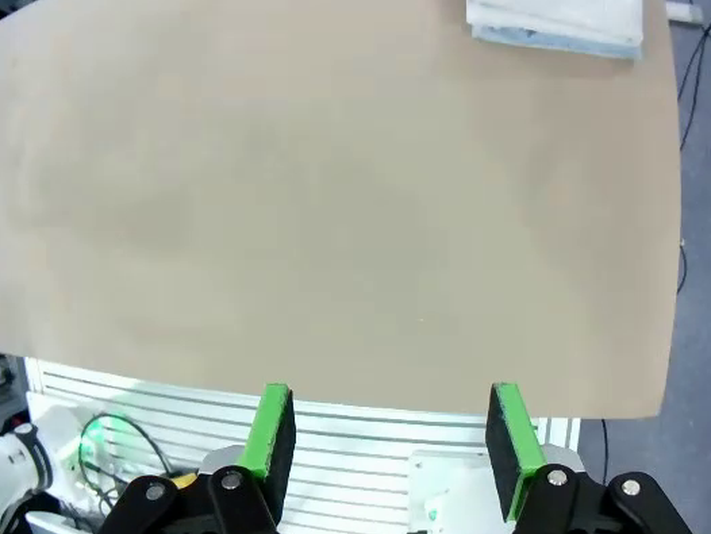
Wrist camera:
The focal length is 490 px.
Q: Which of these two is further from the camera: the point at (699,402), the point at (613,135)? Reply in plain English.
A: The point at (699,402) is deeper.
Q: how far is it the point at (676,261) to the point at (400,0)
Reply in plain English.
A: Best guess: 15.9 in.
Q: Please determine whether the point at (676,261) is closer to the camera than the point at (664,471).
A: yes
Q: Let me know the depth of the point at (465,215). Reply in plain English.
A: Somewhere near 19.2 in.
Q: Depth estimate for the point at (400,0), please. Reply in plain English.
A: Roughly 18.8 in from the viewpoint.
